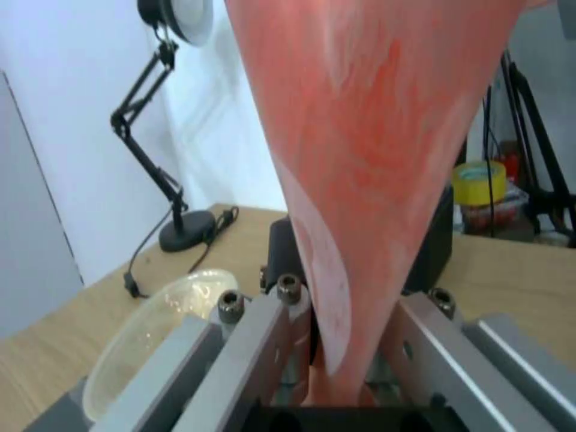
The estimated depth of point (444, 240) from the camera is 45.0cm.
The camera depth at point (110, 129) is 91.5cm.
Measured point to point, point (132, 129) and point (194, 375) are 100.0cm apart.
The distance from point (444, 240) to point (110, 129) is 95.2cm.
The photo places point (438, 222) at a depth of 41.7cm.
